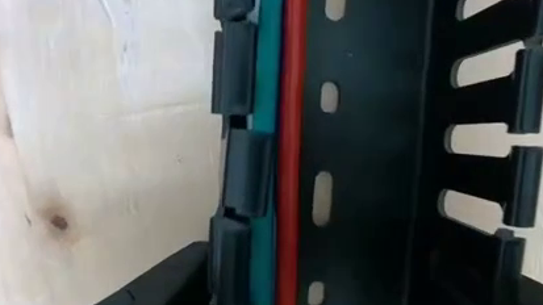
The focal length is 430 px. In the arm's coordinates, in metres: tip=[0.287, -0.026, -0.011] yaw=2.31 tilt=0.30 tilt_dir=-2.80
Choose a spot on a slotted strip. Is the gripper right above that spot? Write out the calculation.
Slotted strip: pixel (366, 142)
Where the gripper would land: (330, 258)
Offset right in the picture ≈ 0.006 m
Offset up in the picture ≈ 0.029 m
Picture right, in the arm's axes = (cos(yaw), sin(yaw)) = (cos(2.31), sin(2.31)) = (-0.674, 0.739)
Picture up, in the arm's axes = (-sin(yaw), cos(yaw)) = (-0.739, -0.674)
Move = offset right · picture right + offset up · picture up = 0.006 · (-0.674, 0.739) + 0.029 · (-0.739, -0.674) = (-0.025, -0.015) m
Goal = tip + move = (0.287, -0.026) + (-0.025, -0.015) = (0.262, -0.041) m
Distance to move = √((-0.025)² + (-0.015)²) = 0.029 m
Lined up (within 0.02 m)? 0.029 ≥ 0.02, so no
